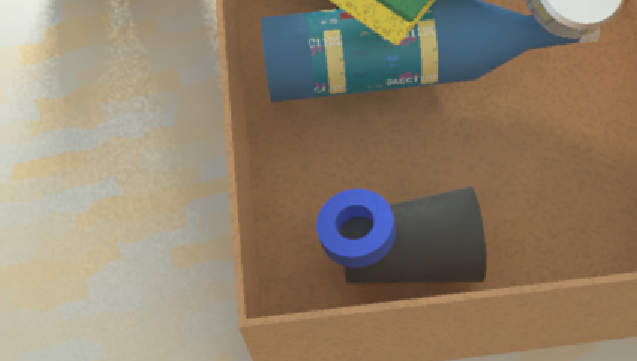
What's the distance from my viewpoint to the bottle at (381,63), in inches? Round it. Return JSON.
Answer: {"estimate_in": 32}
How far away from the viewer does the surface at (573,264) sit, in inches? Round it. Return JSON.
Answer: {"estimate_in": 33}
need distance the surface at (609,131) to the surface at (573,264)
Measure in inches. Round it. Return JSON.
Answer: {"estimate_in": 6}
Need depth of the surface at (245,220) from the camera. Measure in inches. Round it. Return JSON.
Answer: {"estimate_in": 29}
What's the depth to the surface at (379,164), in inches? Round it. Return JSON.
Answer: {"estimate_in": 35}
depth from camera for the surface at (609,131)
Measure in inches. Round it. Return JSON.
Answer: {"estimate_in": 35}
What is the depth value of the surface at (519,120), in inches? Round it. Return JSON.
Answer: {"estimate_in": 35}
What's the camera depth reading for the surface at (625,87), in inches? Round it. Return JSON.
Answer: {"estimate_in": 35}
